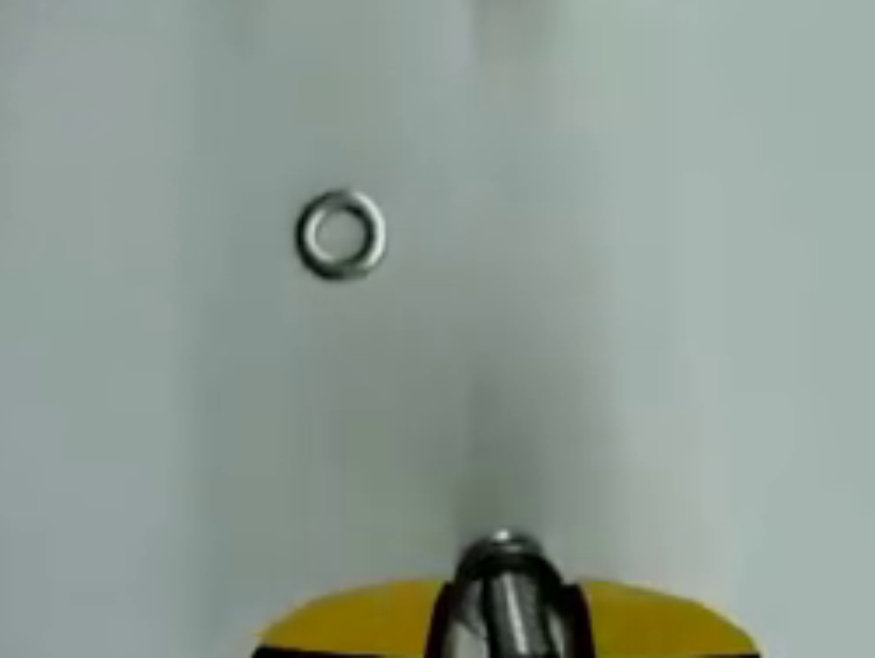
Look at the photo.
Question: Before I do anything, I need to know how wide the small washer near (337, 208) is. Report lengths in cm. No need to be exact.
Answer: Around 2 cm.

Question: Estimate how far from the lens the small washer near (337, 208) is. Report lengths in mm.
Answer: Around 158 mm.

